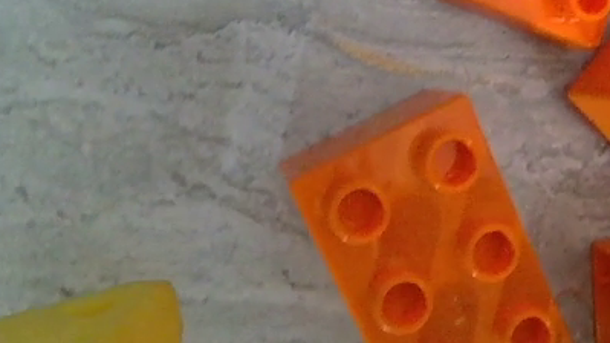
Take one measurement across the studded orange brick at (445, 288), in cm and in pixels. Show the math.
Actual span ≈ 3.1 cm
Edge pixels: (359, 326), (534, 251)
Apparent span = sqrt((534 - 359)^2 + (326 - 251)^2) = 190 px
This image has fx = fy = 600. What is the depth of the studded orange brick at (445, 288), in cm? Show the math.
Distance = focal length * actual span / apparent span = 600 * 3.1 / 190 = 9.8 cm
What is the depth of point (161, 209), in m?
0.102
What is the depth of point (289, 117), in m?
0.108
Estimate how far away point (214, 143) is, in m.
0.104
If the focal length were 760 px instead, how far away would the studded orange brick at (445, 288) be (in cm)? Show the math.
Distance = focal length * actual span / apparent span = 760 * 3.1 / 190 = 12.4 cm
